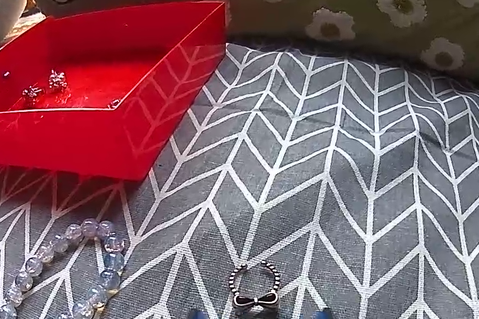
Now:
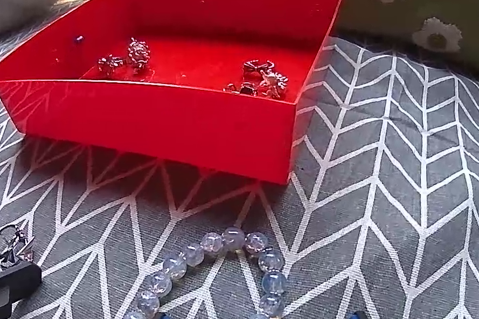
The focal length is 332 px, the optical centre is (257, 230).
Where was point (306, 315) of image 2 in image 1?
[138, 287]
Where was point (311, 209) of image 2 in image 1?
[160, 199]
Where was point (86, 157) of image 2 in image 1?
[4, 175]
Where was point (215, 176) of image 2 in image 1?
[89, 180]
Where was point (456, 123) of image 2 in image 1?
[337, 105]
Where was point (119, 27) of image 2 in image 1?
[42, 59]
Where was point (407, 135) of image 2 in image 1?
[274, 123]
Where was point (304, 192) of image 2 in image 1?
[157, 185]
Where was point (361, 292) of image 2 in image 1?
[188, 265]
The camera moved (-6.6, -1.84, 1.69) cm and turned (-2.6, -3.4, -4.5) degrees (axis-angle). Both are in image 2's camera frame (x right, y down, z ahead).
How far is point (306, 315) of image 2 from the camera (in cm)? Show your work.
In image 1: (138, 287)
Lens distortion: too large to triangulate
Depth ≈ 12.8 cm
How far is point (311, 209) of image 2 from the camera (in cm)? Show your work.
In image 1: (160, 199)
Lens distortion: small
Without the rotation = (160, 199) rotated by (2.6, 3.4, 4.5) degrees = (184, 178)
Parallax in x = 184 − 311 = -127 px
Pixels from centre = 184 − 257 = -73 px
Depth = (focal length × move right − pixels from centre × move ahead) ÷ parallax = (332 × (-6.6) − (-73) × 1.69) ÷ (-127) = (-2191.2 − (-123.37)) ÷ (-127) = -2067.83 ÷ (-127) = 16.3 cm
